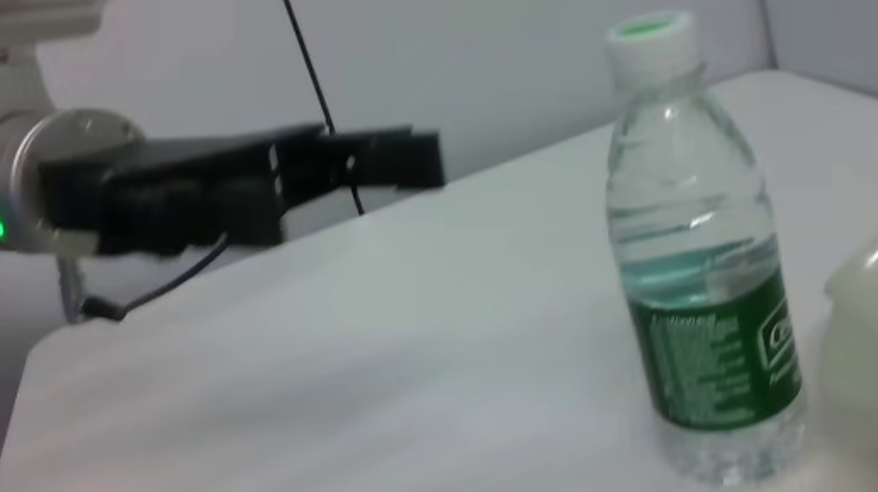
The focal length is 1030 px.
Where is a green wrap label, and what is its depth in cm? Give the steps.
Position in the image: (720, 352)
Opposite edges: (646, 372), (793, 343)
Size in the image = sqrt((793 - 646)**2 + (372 - 343)**2) = 150 px
True size ~ 5.5 cm
Depth = focal length * true size / size in the image = 1030 * 5.5 / 150 = 37.8 cm
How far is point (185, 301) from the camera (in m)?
0.71
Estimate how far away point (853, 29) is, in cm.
73.3
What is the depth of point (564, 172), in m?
0.75
